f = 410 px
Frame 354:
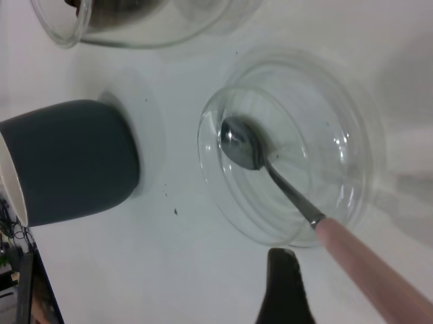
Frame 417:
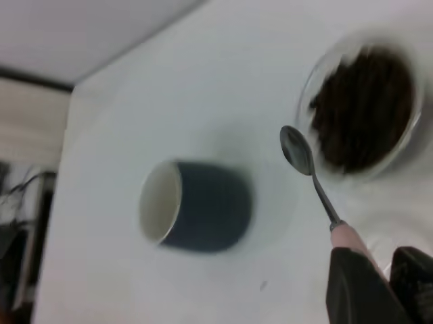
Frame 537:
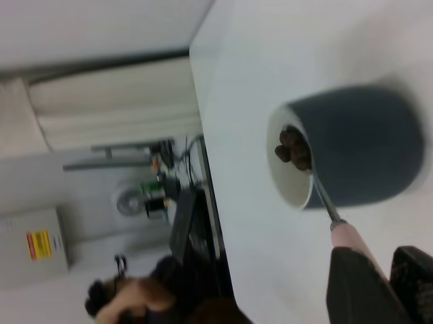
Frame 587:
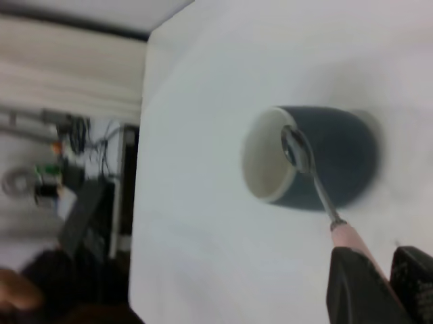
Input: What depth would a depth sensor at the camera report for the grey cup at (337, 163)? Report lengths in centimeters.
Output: 31.2 centimeters.
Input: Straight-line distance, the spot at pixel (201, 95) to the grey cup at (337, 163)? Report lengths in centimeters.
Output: 36.7 centimeters.
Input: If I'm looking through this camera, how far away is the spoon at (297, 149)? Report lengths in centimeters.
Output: 19.9 centimeters.
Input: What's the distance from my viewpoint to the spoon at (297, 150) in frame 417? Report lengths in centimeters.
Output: 20.2 centimeters.
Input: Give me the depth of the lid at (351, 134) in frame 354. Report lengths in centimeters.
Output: 16.1 centimeters.
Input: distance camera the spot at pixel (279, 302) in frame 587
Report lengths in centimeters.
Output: 44.7 centimeters.
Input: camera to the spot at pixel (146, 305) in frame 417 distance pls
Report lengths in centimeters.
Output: 54.2 centimeters.
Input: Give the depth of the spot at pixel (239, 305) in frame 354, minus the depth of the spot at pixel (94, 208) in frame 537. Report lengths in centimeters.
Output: -254.9 centimeters.
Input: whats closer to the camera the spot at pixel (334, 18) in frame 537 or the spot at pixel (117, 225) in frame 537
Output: The spot at pixel (334, 18) in frame 537.
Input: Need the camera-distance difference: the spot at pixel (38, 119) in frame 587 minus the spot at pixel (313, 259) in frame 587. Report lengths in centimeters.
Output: 164.8 centimeters.
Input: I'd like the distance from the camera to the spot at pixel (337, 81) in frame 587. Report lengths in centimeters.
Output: 38.9 centimeters.
